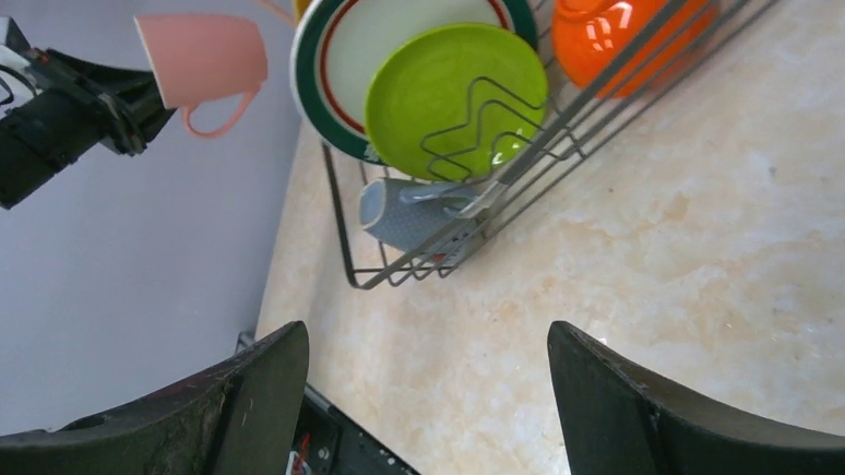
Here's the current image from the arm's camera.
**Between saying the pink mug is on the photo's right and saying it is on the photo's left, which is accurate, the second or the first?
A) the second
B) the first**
A) the second

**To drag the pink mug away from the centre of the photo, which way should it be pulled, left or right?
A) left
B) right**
A) left

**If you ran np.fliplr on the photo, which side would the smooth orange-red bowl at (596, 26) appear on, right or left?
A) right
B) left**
B) left

